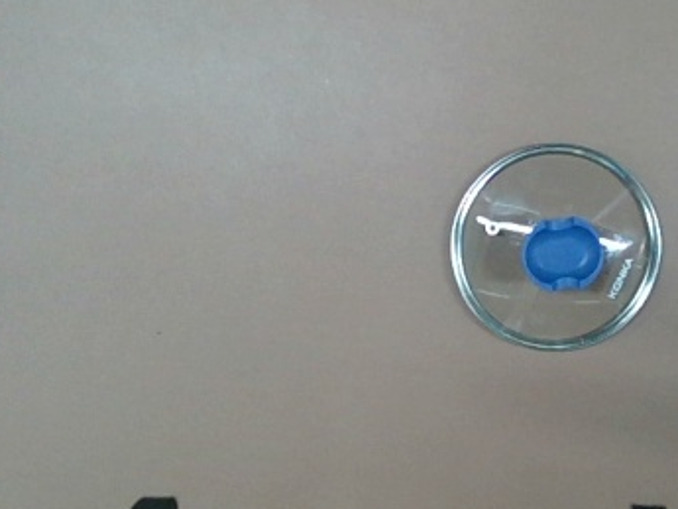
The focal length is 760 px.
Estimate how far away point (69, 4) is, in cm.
62.9
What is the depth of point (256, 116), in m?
0.634
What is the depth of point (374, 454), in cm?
66.1
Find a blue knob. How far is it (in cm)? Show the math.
Pixel: (561, 252)
Endpoints: (523, 259), (603, 249)
Size in pixels = √((603 − 523)² + (259 − 249)²) = 81 px
True size ≈ 6.1 cm
Distance = focal length × true size / size in pixels = 760 × 6.1 / 81 = 57.2 cm
